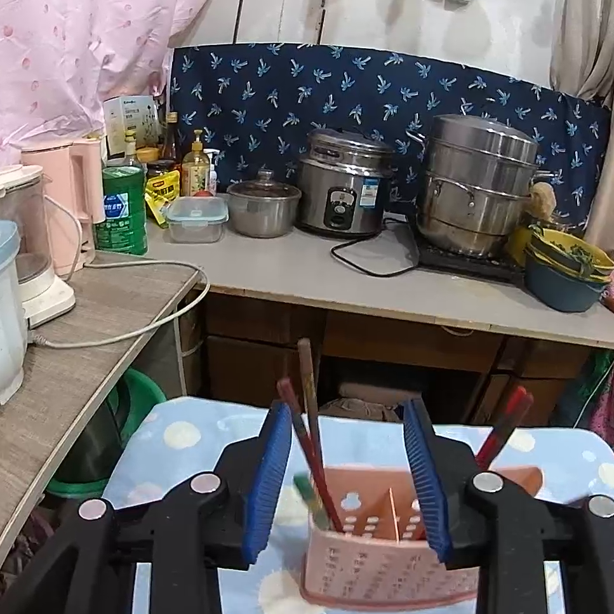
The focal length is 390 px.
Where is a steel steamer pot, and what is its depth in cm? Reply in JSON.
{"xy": [480, 174], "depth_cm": 79.2}
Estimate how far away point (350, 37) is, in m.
1.046
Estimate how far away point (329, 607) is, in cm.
27.5
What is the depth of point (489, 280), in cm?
91.4
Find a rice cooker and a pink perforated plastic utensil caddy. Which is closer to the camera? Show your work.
Rice cooker: at (346, 171), depth ≈ 90.5 cm
Pink perforated plastic utensil caddy: at (378, 566), depth ≈ 23.3 cm
Comparison: 23.3 < 90.5
Answer: pink perforated plastic utensil caddy
